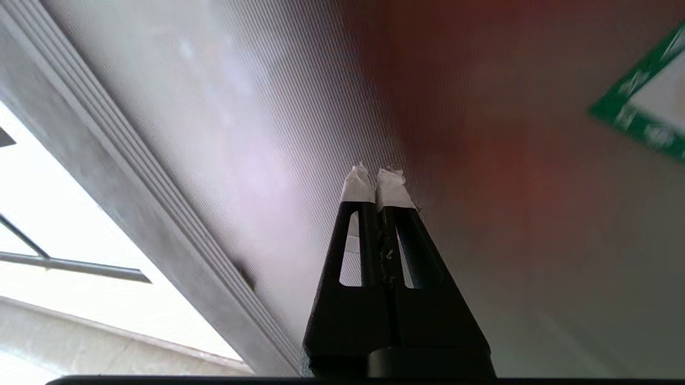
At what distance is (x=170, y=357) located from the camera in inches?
68.27

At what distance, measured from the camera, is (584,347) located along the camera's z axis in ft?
1.41

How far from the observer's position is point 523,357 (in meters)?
0.48

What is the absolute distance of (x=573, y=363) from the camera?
1.496ft

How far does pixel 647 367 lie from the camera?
41.0 centimetres

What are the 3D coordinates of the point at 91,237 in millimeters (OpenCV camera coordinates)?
(-1020, 171, 1385)

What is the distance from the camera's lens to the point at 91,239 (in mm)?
1392

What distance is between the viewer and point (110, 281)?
152.6cm

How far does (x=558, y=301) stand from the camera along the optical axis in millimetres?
402

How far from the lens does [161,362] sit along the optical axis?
173.7 cm

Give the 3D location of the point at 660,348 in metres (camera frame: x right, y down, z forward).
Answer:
(0.353, 0.171, 0.386)
